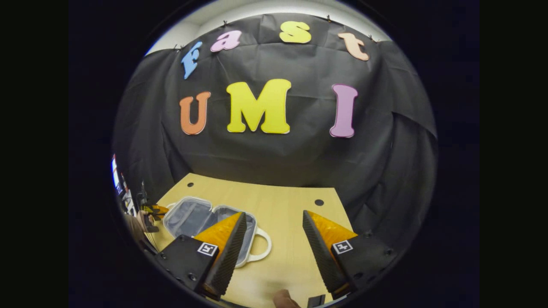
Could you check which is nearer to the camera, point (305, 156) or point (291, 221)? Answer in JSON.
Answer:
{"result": "point (291, 221)"}
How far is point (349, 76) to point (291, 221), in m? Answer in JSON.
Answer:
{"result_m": 0.891}
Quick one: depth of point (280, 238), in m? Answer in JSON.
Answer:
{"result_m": 0.502}
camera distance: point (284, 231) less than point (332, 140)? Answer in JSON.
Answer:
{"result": true}
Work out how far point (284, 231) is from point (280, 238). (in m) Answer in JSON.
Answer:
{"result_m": 0.048}
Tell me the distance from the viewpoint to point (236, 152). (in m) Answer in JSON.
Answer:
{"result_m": 0.772}
